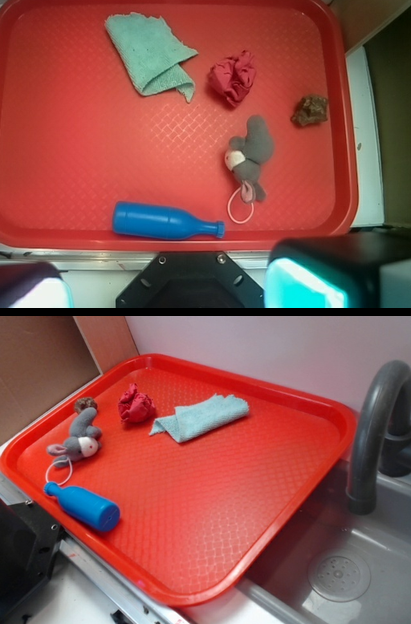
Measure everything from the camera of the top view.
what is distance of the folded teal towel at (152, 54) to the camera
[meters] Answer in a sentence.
The folded teal towel at (152, 54) is at a depth of 0.302 meters.
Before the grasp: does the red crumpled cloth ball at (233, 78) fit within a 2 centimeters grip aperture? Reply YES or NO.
NO
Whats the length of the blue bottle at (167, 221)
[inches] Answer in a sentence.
The length of the blue bottle at (167, 221) is about 4.5 inches.
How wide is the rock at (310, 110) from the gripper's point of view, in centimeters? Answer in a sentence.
The breadth of the rock at (310, 110) is about 3.4 centimeters.
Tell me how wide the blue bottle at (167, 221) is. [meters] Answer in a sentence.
The real-world width of the blue bottle at (167, 221) is close to 0.032 meters.
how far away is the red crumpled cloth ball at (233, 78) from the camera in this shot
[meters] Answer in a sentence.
From the lens, the red crumpled cloth ball at (233, 78) is about 0.278 meters away.
